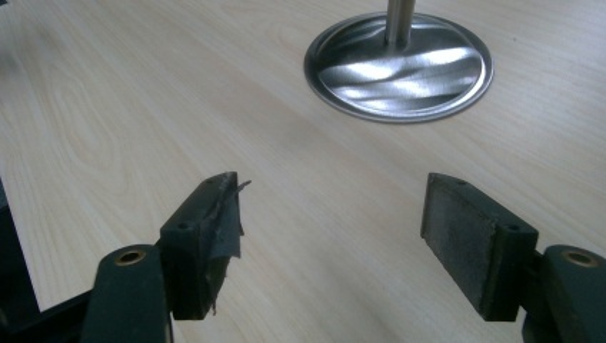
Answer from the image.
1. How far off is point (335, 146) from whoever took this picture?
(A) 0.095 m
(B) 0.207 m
B
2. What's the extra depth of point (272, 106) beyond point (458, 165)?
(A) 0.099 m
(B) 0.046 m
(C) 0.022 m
B
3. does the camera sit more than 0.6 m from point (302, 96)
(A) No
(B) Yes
A
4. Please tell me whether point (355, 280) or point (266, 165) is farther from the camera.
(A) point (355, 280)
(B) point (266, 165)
B
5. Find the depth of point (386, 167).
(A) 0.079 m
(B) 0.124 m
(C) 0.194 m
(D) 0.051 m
C
